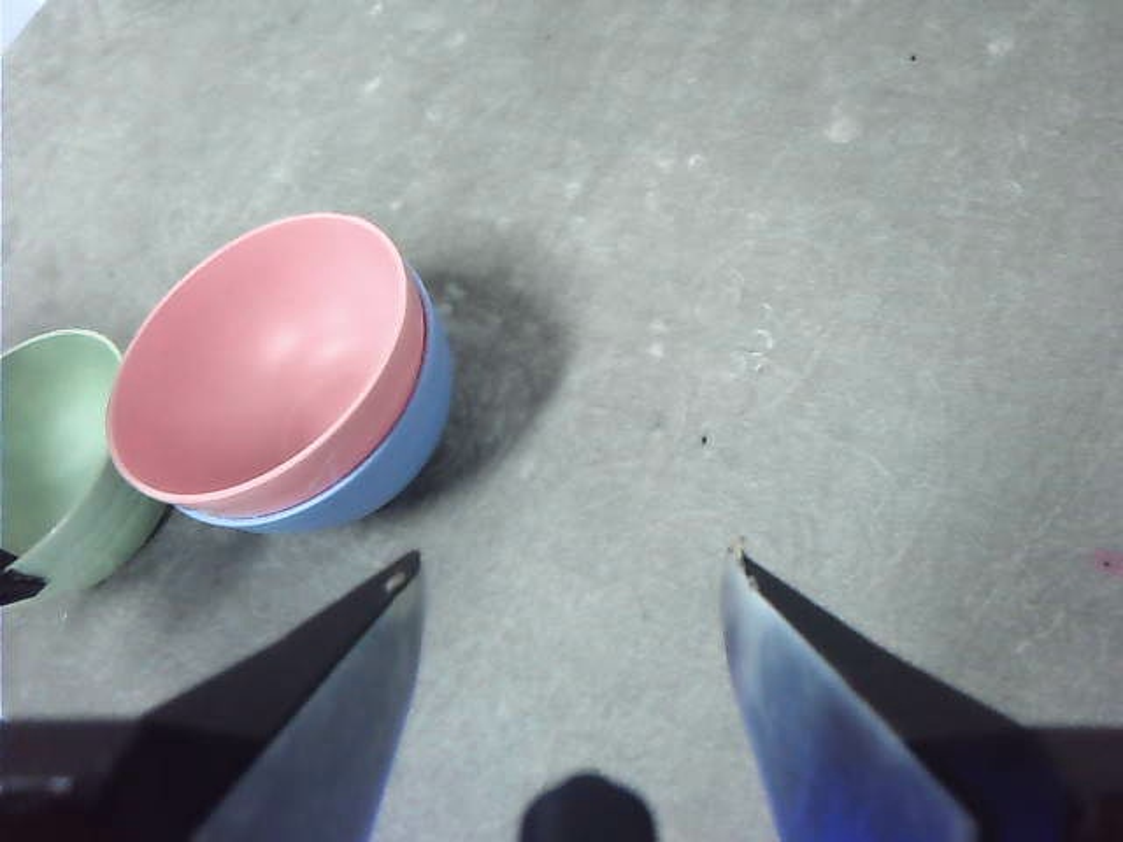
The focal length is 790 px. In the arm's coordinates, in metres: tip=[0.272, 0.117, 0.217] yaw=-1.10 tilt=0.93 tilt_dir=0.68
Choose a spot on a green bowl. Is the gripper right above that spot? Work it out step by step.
Green bowl: at (76, 521)
Going straight down, the gripper lands at: (710, 750)
Gap right in the picture ≈ -0.258 m
Gap up in the picture ≈ 0.088 m
Picture right, in the arm's axes = (cos(yaw), sin(yaw)) = (cos(-1.10), sin(-1.10)) = (0.454, -0.891)
Picture up, in the arm's axes = (-sin(yaw), cos(yaw)) = (0.891, 0.454)
Move = gap right × picture right + gap up × picture up = -0.258 × (0.454, -0.891) + 0.088 × (0.891, 0.454) = (-0.039, 0.270) m
Goal = tip + move = (0.272, 0.117) + (-0.039, 0.270) = (0.233, 0.387) m
Length of the move = √((-0.039)² + 0.270²) = 0.273 m
Lined up (within 0.02 m)? 0.273 ≥ 0.02, so no
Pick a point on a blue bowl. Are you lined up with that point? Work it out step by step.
Blue bowl: at (411, 439)
Going straight down, the gripper lands at: (710, 750)
Gap right in the picture ≈ -0.108 m
Gap up in the picture ≈ 0.113 m
Picture right, in the arm's axes = (cos(yaw), sin(yaw)) = (cos(-1.10), sin(-1.10)) = (0.454, -0.891)
Picture up, in the arm's axes = (-sin(yaw), cos(yaw)) = (0.891, 0.454)
Move = gap right × picture right + gap up × picture up = -0.108 × (0.454, -0.891) + 0.113 × (0.891, 0.454) = (0.052, 0.148) m
Goal = tip + move = (0.272, 0.117) + (0.052, 0.148) = (0.324, 0.265) m
Length of the move = √(0.052² + 0.148²) = 0.157 m
Lined up (within 0.02 m)? 0.157 ≥ 0.02, so no
